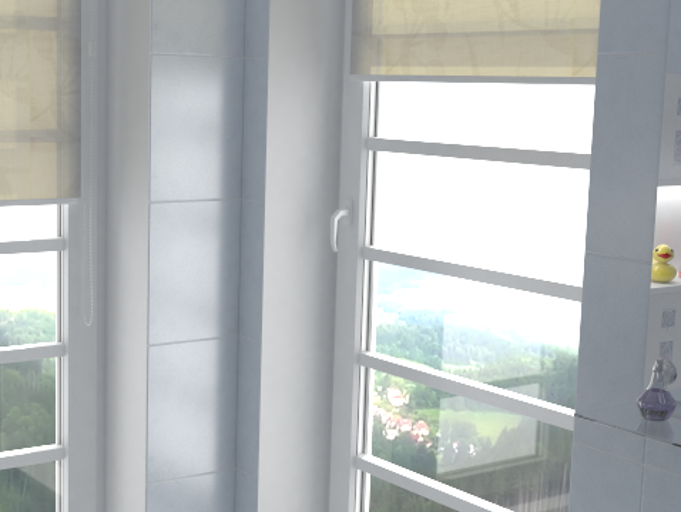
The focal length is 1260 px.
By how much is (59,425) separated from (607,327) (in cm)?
145

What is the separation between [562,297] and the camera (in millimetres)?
2503

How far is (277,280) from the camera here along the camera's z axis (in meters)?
2.98

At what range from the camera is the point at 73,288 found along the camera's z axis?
2.97 m

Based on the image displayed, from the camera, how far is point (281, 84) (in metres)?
2.92

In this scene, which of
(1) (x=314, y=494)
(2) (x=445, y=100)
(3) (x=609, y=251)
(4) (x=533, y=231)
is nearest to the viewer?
(3) (x=609, y=251)

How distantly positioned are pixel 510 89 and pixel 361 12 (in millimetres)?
480

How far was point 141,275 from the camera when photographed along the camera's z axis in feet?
9.51

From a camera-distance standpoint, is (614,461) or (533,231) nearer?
(614,461)

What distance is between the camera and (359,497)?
3054 millimetres

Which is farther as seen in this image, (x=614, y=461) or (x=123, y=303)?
(x=123, y=303)

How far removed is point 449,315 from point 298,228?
45 cm

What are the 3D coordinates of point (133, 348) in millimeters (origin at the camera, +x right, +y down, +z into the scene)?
(-489, 218, 2952)

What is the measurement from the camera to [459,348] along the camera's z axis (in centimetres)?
275

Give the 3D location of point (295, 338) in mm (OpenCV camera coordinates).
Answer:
(-109, 199, 3039)

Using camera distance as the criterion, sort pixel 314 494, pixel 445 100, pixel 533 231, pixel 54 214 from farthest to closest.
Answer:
1. pixel 314 494
2. pixel 54 214
3. pixel 445 100
4. pixel 533 231

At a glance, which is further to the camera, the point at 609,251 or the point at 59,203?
the point at 59,203

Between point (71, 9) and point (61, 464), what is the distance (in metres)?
1.08

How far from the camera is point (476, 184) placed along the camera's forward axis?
2680 mm

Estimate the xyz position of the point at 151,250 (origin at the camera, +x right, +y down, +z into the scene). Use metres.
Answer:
(-0.43, -0.01, 2.88)

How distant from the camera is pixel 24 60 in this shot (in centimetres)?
281

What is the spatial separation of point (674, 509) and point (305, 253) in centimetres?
122

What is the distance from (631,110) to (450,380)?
88 cm
